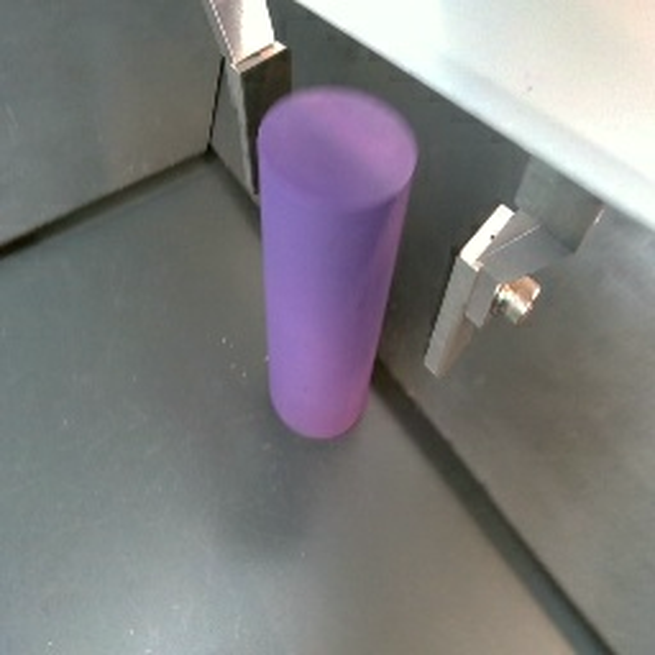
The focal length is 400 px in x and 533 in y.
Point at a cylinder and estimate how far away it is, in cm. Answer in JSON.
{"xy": [339, 165], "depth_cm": 12.0}
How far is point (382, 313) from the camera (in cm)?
15.4
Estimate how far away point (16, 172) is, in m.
0.225
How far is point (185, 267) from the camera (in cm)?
23.5
